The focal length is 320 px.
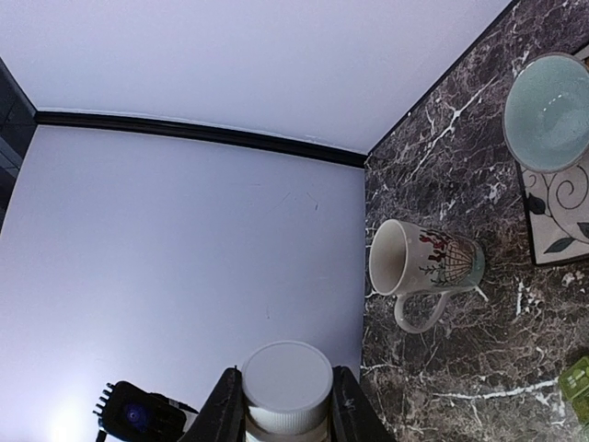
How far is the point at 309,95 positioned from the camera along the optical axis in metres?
0.63

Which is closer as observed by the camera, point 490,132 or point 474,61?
point 490,132

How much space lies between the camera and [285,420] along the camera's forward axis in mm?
75

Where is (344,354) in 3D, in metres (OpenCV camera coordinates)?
(0.139, 0.313, 0.694)

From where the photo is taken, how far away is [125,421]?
0.474ft

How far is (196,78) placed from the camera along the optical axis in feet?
1.97

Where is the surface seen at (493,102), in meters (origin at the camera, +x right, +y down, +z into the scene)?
(0.294, -0.168, 0.358)

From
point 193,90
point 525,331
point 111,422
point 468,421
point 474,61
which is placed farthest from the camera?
point 193,90

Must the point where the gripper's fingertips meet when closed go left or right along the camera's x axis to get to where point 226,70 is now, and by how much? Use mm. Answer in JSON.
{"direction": "left", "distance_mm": 118}

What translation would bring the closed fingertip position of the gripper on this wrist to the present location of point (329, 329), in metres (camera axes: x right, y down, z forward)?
(0.103, 0.199, 0.612)

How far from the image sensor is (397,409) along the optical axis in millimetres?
475

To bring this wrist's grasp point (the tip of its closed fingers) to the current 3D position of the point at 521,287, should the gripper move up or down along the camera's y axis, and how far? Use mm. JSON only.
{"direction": "down", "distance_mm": 25}

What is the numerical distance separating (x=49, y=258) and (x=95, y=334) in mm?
216

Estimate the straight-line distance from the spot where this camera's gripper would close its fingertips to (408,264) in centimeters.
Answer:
26.4

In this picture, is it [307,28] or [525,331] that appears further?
[307,28]

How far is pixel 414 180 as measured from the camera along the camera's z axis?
55.6 centimetres

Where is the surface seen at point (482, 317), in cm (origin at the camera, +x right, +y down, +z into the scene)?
(25.6, 12.4, 34.3)

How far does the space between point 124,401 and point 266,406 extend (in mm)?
132

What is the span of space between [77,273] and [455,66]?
889 mm

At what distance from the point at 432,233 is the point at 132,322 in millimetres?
612

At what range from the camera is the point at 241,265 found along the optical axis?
27.83 inches

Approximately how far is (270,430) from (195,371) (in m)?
0.63

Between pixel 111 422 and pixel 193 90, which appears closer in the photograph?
pixel 111 422

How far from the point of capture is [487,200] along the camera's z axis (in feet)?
1.21

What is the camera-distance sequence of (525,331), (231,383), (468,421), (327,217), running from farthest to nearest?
(327,217) > (468,421) > (525,331) > (231,383)

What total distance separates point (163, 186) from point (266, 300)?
14.36 inches

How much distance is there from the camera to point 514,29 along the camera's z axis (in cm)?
30.2
